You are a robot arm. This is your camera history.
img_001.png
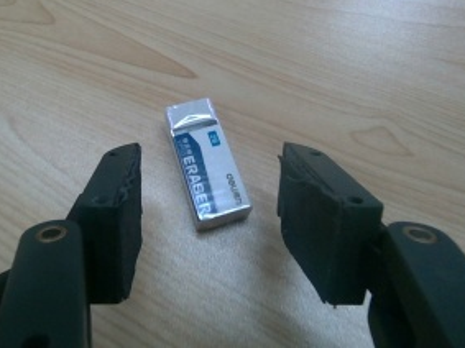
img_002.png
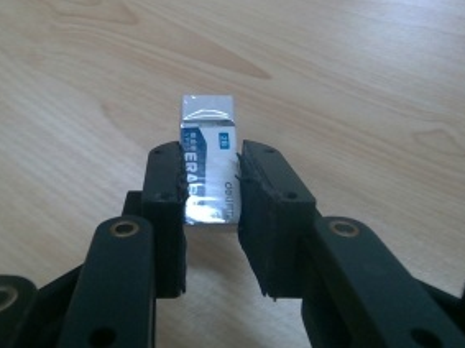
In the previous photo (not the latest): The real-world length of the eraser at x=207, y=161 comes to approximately 4 cm.
